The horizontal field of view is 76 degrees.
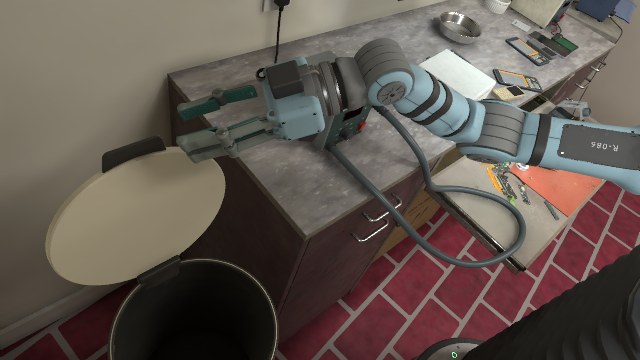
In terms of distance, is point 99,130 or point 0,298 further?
point 0,298

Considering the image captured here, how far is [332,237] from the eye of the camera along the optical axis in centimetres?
87.6

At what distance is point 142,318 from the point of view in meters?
0.72

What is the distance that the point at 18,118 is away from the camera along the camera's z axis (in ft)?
2.57

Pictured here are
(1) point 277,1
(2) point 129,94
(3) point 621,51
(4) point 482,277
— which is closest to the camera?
(2) point 129,94

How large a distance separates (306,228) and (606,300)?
534 millimetres

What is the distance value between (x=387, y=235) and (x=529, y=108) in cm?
81.6

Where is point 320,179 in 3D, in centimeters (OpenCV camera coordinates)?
(0.1, -0.1, 83.9)

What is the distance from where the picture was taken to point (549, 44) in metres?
1.50

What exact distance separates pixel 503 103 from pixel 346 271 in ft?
2.59

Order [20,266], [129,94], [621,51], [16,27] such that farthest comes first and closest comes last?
[621,51] → [20,266] → [129,94] → [16,27]

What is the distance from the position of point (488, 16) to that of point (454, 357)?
1.22 m

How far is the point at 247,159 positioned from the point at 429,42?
80.2cm

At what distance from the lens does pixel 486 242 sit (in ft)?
3.40

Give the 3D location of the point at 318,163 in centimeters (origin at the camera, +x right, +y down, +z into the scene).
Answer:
(-0.3, -3.5, 86.6)

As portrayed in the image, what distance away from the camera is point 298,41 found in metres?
1.14

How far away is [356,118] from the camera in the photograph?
87.8cm

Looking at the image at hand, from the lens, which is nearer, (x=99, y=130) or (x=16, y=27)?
(x=16, y=27)

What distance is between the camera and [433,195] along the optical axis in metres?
1.11

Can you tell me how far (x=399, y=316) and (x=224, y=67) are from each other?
1143mm

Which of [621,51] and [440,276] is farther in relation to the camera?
[621,51]

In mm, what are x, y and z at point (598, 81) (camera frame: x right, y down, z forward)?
(1768, -625, 2603)

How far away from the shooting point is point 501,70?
1290 mm
